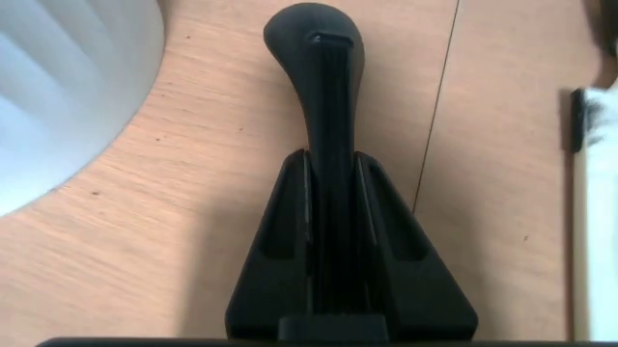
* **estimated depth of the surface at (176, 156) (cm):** 15.9
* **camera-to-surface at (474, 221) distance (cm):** 15.1
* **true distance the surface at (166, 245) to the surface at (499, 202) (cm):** 16.0
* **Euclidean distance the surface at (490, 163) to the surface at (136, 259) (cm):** 17.9
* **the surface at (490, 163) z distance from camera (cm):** 16.5
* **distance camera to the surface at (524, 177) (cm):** 16.1
